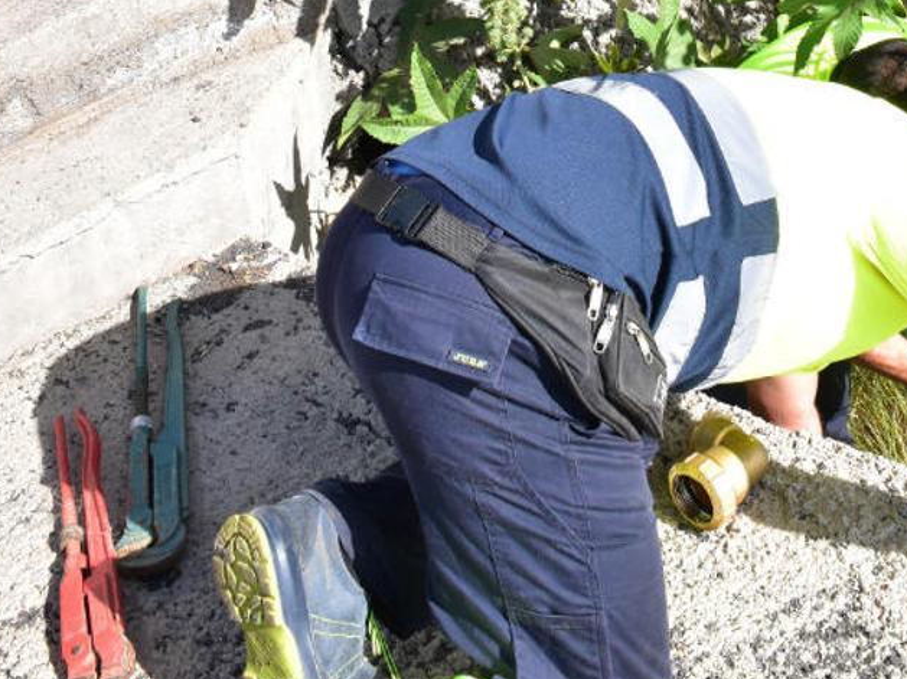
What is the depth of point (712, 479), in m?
2.32
